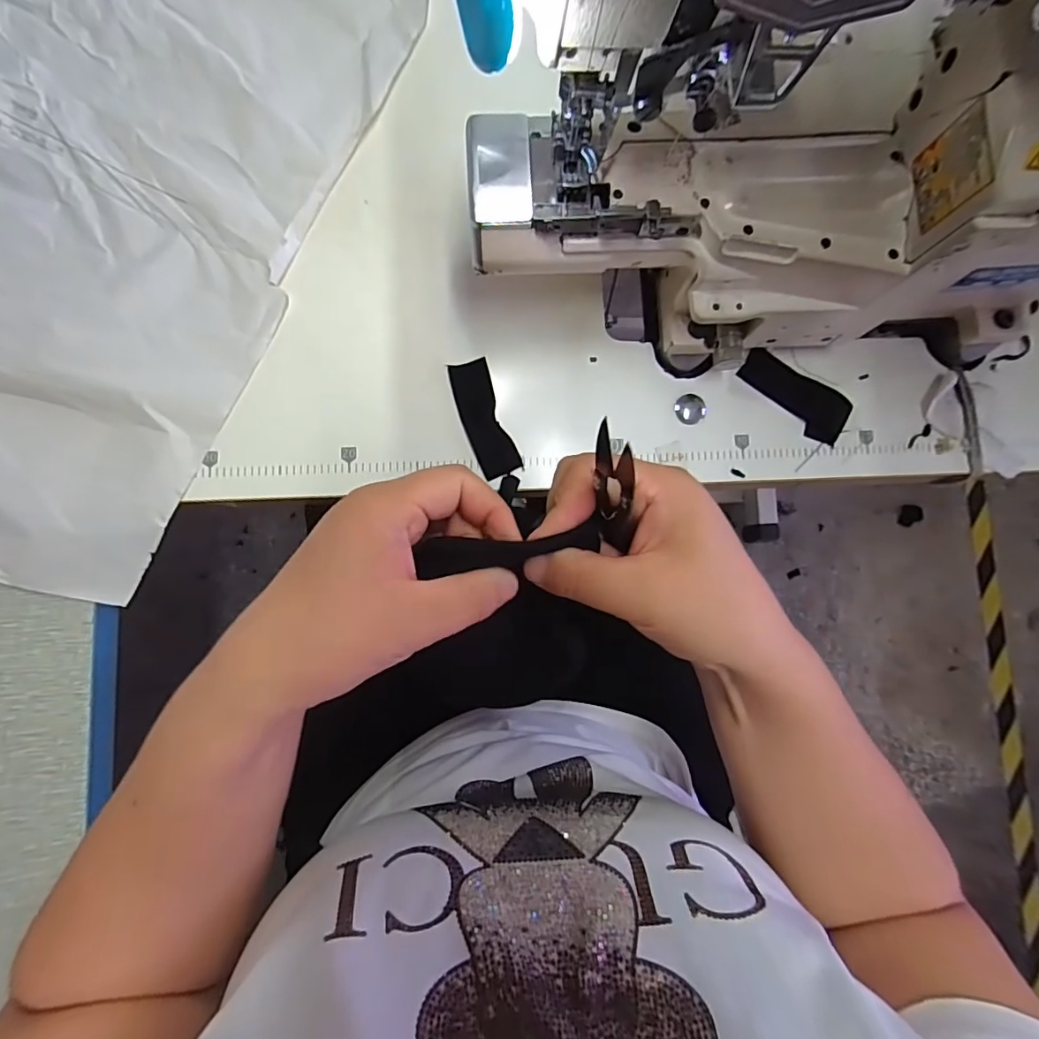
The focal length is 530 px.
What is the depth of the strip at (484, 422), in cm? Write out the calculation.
Edge pixels: (463, 363), (504, 476)
Physical size ≈ 8.9 cm
Size in pixels = √((504 - 463)² + (476 - 363)²) = 120 px
Depth = focal length · physical size / size in pixels = 530 · 8.9 / 120 = 39.3 cm
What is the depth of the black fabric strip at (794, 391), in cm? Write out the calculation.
Edge pixels: (739, 367), (844, 428)
Physical size ≈ 9.4 cm
Size in pixels = √((844 - 739)² + (428 - 367)²) = 121 px
Depth = focal length · physical size / size in pixels = 530 · 9.4 / 121 = 41.2 cm
